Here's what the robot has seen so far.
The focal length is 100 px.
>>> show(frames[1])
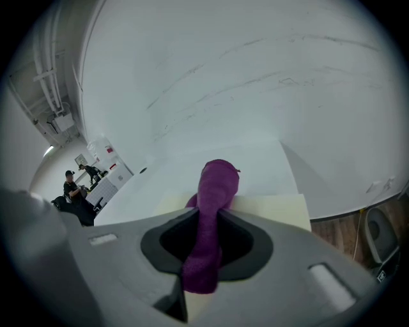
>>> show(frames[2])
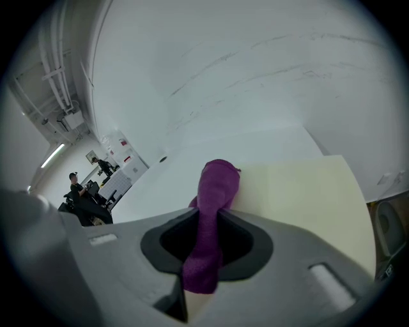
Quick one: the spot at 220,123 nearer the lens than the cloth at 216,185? no
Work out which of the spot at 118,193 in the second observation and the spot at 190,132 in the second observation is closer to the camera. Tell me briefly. The nearer one is the spot at 190,132 in the second observation.
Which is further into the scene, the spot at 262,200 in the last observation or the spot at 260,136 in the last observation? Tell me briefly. I'd go with the spot at 260,136 in the last observation.
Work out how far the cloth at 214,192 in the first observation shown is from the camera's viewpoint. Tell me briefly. Roughly 4.3 inches.
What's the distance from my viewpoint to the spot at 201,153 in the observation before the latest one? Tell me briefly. Roughly 17.3 inches.
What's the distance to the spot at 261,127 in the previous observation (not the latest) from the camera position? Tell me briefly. I'd estimate 11.5 inches.
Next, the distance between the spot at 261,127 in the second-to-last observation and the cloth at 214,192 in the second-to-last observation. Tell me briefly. Just about 11.8 inches.
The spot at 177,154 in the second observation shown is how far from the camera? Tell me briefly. The camera is 24.0 inches from the spot at 177,154 in the second observation shown.
